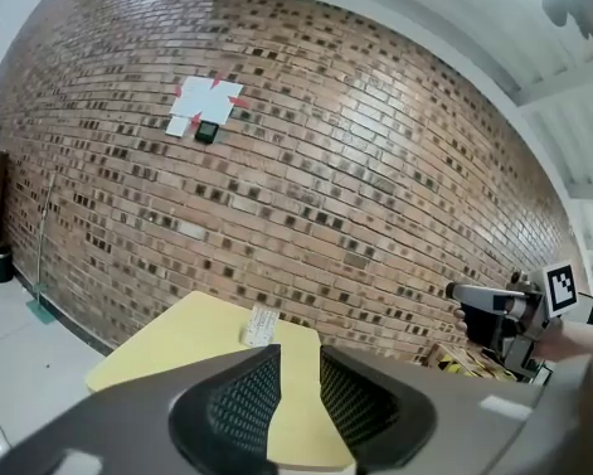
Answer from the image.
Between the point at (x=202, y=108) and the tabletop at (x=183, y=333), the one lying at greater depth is the point at (x=202, y=108).
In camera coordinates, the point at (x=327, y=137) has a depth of 77.6 centimeters.
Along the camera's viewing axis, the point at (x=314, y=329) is 84.6 centimeters out.
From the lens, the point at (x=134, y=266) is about 76.4 centimeters away.
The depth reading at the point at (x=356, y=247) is 82.5 centimeters.
